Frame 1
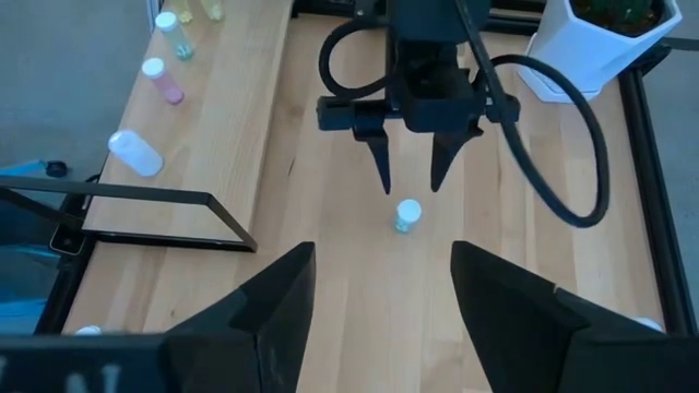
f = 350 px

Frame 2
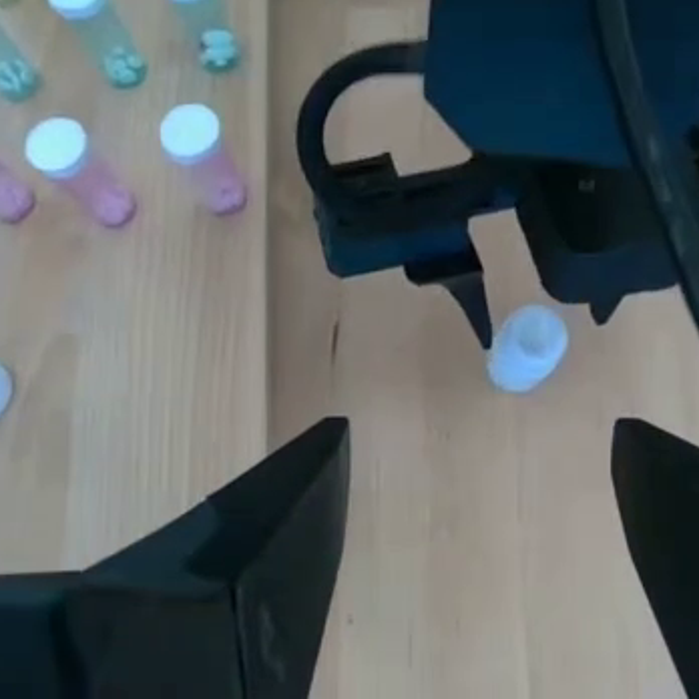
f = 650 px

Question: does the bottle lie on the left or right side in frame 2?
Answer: right

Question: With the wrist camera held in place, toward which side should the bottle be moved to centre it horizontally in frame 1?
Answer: right

